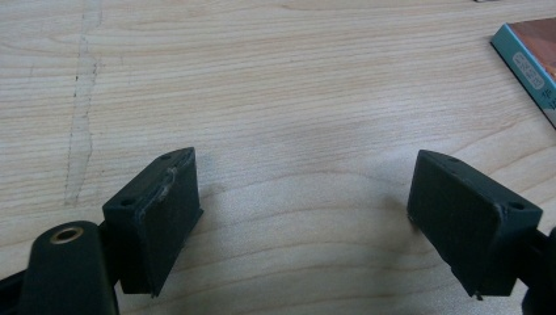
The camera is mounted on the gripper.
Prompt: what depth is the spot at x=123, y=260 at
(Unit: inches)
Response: 2.4 inches.

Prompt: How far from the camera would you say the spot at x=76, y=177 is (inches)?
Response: Roughly 4.3 inches.

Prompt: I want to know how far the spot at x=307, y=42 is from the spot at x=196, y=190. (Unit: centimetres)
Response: ~9.5 centimetres

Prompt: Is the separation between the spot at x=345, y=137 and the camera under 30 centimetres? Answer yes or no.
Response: yes

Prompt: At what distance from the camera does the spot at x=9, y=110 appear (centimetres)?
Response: It's roughly 12.3 centimetres from the lens.

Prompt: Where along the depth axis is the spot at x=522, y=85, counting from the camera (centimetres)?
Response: It's 12.9 centimetres away.

